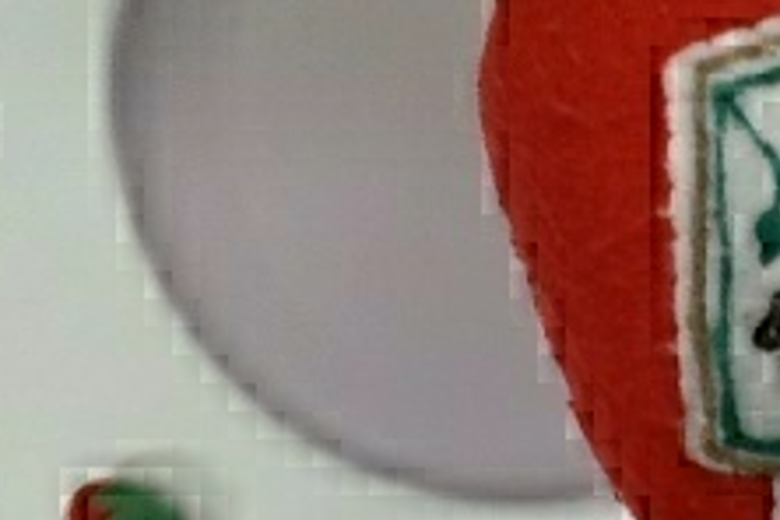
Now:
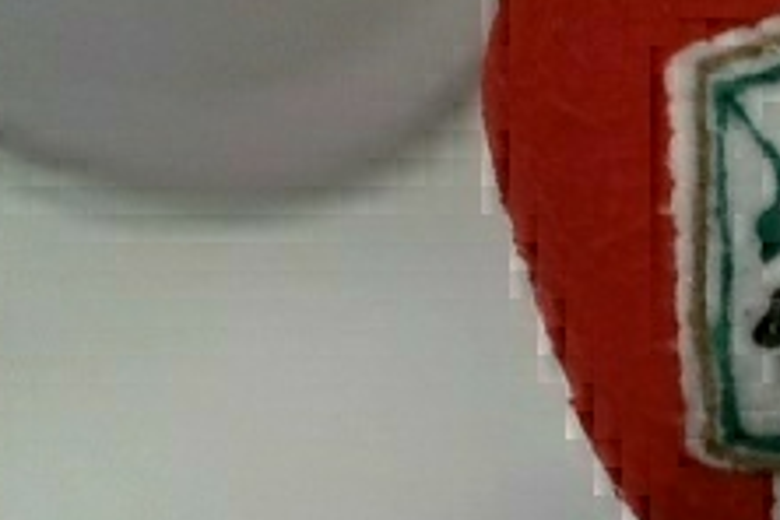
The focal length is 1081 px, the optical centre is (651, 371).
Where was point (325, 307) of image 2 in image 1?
out of view
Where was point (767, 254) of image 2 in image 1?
moved
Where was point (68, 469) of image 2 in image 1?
out of view
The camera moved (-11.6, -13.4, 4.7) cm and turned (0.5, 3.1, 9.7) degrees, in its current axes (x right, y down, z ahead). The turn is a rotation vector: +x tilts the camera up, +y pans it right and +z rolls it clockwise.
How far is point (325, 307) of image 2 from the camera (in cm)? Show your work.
In image 1: out of view, so can't triangulate
Estimated depth ≈ 31.9 cm
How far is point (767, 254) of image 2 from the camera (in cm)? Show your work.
In image 1: it moved, so can't triangulate
Estimated depth ≈ 12.4 cm
